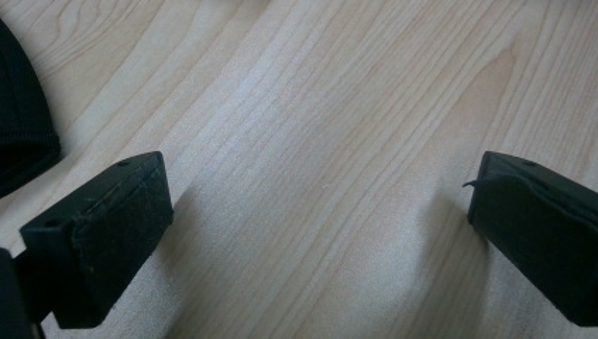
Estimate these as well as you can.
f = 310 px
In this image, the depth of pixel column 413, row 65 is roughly 12 cm.
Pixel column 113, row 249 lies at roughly 6 cm from the camera.
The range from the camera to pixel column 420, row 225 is 10 cm.
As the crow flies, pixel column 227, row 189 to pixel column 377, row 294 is 6 cm.
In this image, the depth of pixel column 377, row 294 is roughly 9 cm.
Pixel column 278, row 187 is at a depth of 10 cm.
